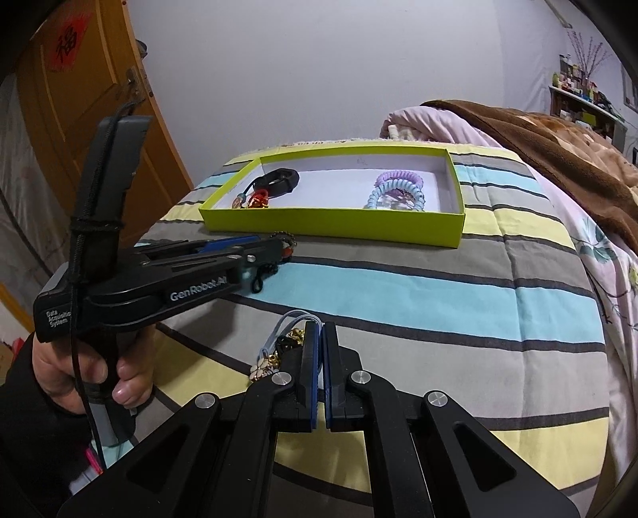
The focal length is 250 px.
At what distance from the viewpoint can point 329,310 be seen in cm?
16.9

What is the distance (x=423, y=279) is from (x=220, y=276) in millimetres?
137

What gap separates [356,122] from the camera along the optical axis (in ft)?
3.771

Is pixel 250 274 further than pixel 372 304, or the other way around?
pixel 250 274

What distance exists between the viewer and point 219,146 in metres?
1.150

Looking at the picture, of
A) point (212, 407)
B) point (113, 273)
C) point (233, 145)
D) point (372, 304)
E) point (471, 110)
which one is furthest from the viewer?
point (233, 145)

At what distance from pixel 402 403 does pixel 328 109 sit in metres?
1.342

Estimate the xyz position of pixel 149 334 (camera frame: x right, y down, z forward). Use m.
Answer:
(-0.108, 0.043, 0.127)

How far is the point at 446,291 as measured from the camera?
0.510 ft

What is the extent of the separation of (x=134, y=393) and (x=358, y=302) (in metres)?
0.171

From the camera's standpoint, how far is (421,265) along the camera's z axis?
176 millimetres

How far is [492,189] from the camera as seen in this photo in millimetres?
222

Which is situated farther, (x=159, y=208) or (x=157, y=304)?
(x=159, y=208)

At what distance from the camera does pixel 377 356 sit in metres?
0.138

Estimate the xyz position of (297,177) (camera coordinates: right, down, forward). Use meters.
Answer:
(-0.025, -0.117, 0.302)

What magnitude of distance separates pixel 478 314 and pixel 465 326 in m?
0.014

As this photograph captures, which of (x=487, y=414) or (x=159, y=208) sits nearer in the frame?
(x=487, y=414)

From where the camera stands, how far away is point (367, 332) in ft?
0.494

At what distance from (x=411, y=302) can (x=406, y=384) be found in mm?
57

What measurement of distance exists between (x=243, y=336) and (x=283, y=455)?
0.295 feet

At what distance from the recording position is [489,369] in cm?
11.0

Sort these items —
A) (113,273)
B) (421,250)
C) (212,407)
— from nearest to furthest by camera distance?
(212,407) < (113,273) < (421,250)

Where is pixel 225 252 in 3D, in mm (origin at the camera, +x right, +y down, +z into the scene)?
(-54, -9, 137)
